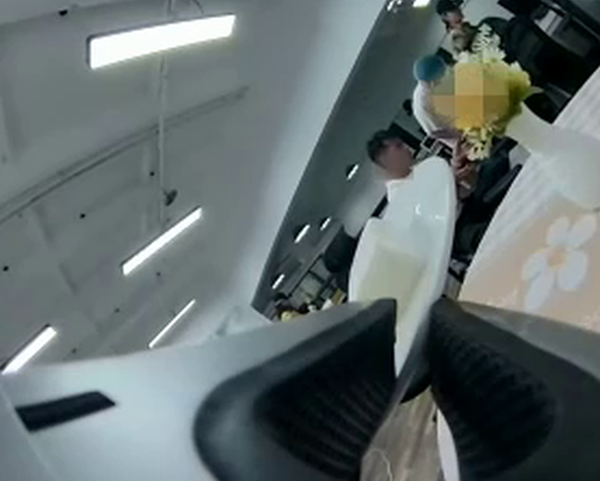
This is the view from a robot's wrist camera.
- farther one between point [551, 98] and point [209, 102]: Point [209, 102]
- real distance point [512, 3] to point [152, 27]: 2.92 meters
- point [152, 27]/point [479, 430] farther from lens: Point [152, 27]
- farther target (point [375, 81], point [468, 230]): Point [375, 81]
- distance point [375, 81] to point [209, 102]: 1.90 meters
